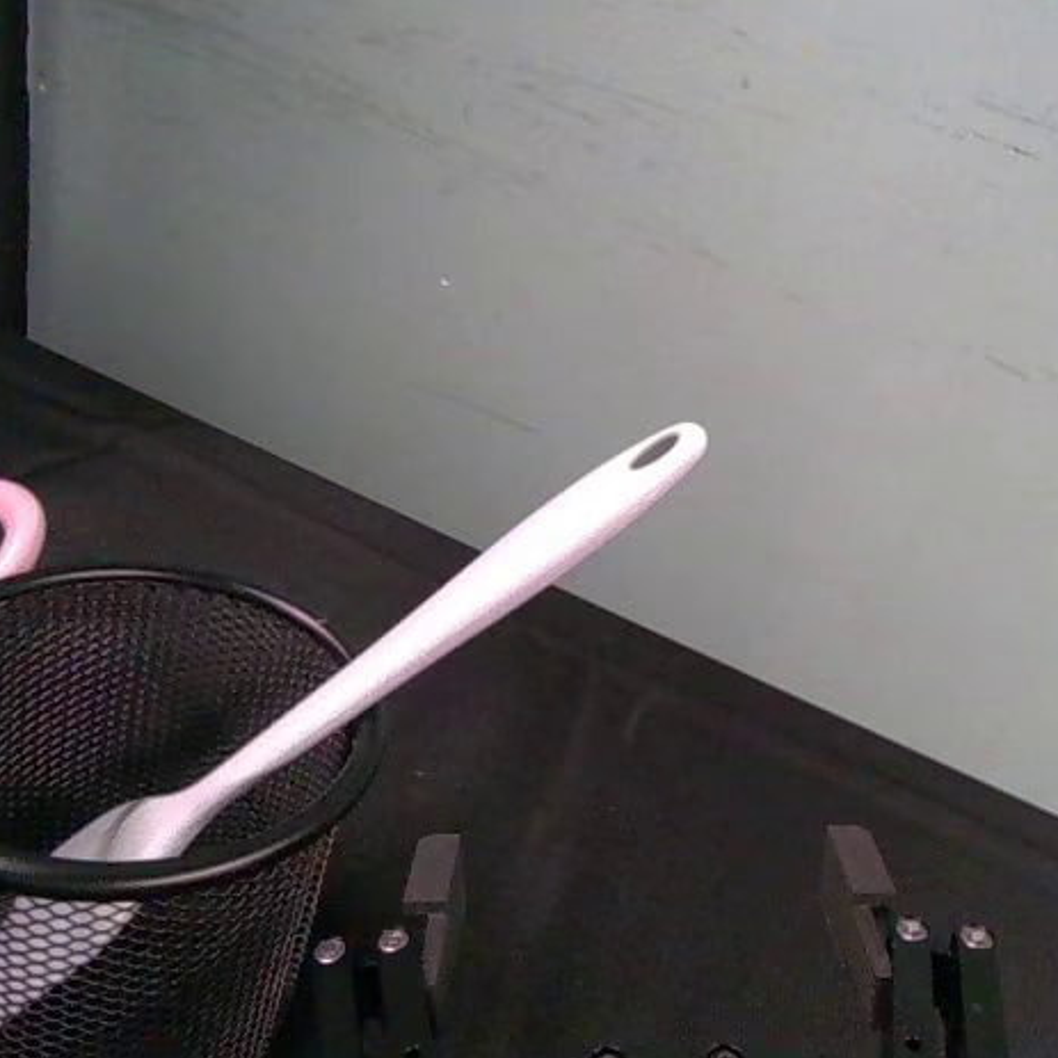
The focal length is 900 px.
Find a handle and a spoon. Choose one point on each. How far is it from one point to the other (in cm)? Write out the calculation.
Handle: at (615, 494), depth ≈ 17.5 cm
Spoon: at (494, 574), depth ≈ 17.7 cm
Offset in the image plane ≈ 2.8 cm
Depth offset = 17.7 - 17.5 = 0.2 cm
Distance = √(offset in the image plane² + depth offset²) = √(2.8² + 0.2²) = 2.8 cm
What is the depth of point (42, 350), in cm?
48.8
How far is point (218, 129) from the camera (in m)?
0.745
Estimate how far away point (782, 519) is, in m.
0.718
